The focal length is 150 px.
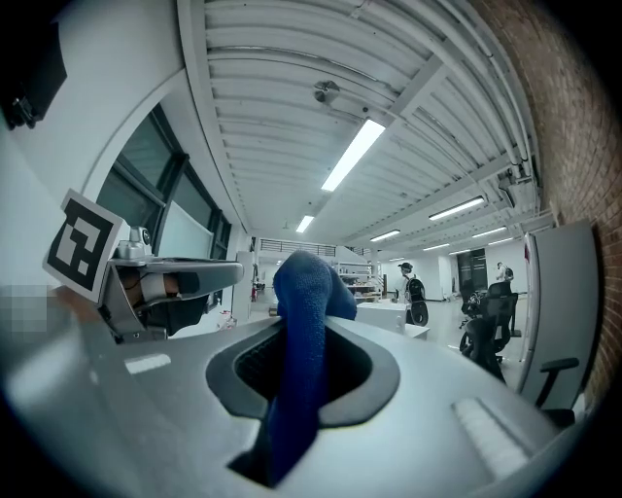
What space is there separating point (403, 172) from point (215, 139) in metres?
2.57

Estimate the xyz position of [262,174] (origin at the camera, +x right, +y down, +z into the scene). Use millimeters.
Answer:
(-728, -1090, 2112)

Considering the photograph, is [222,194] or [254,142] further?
[222,194]

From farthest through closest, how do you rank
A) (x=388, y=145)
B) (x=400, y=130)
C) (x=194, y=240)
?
(x=194, y=240) > (x=388, y=145) > (x=400, y=130)

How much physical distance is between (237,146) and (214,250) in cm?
195.0

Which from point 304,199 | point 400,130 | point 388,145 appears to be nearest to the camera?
point 400,130

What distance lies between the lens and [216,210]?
2.67 metres

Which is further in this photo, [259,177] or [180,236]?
[259,177]

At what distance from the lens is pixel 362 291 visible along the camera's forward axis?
16.610 ft

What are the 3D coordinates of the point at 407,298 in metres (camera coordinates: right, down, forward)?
(1.617, 0.891, 2.054)

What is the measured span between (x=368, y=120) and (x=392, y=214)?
2830 mm

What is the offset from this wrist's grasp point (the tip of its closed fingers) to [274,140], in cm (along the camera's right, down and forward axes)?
(-40.3, -127.6, 138.7)

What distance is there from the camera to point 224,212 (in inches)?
115.58

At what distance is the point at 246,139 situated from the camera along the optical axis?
57.01 inches

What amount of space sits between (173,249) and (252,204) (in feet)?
6.33

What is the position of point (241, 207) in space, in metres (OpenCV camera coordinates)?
(-1.575, -0.844, 3.166)

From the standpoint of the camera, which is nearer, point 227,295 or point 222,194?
point 222,194

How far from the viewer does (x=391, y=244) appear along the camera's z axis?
15.866 ft

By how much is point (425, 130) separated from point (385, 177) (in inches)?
37.35

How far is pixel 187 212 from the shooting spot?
69.37 inches

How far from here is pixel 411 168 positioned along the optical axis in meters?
1.75

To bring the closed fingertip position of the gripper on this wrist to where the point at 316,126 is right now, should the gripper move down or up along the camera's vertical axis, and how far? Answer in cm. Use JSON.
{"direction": "up", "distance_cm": 129.9}

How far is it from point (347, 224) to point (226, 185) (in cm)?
315.9

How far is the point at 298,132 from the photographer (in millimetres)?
1391

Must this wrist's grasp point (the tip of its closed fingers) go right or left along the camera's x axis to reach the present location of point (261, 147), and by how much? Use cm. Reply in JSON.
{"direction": "left", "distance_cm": 58.4}

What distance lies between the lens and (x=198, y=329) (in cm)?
161.4

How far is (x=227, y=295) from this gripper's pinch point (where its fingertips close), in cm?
380.9
